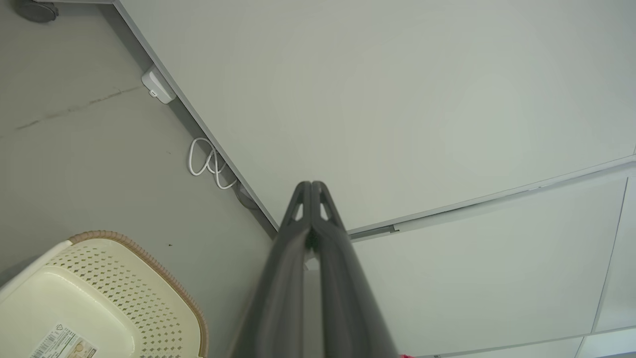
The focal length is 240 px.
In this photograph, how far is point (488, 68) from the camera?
1.932 ft

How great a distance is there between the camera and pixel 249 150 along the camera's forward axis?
2.509ft

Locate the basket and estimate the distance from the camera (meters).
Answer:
[99,299], 0.396 meters

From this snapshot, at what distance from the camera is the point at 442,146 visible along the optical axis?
712 millimetres

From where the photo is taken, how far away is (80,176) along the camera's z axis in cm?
44.9

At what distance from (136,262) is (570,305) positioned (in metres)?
1.674

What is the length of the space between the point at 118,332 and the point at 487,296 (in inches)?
52.19

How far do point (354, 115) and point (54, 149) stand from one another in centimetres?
65.2

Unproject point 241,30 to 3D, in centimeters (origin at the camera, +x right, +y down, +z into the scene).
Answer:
(-18.6, -34.4, 58.2)

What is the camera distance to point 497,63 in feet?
1.903

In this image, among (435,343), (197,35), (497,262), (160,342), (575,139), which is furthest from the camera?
(435,343)

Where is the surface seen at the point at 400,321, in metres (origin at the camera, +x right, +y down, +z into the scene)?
(0.431, 0.780, 1.236)

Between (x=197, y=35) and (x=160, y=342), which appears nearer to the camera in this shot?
(x=160, y=342)

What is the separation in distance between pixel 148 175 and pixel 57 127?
195mm

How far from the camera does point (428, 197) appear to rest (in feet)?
2.672

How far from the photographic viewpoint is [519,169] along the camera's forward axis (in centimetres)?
73.1

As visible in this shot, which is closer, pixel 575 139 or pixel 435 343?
pixel 575 139

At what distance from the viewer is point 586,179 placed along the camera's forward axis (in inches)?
28.26
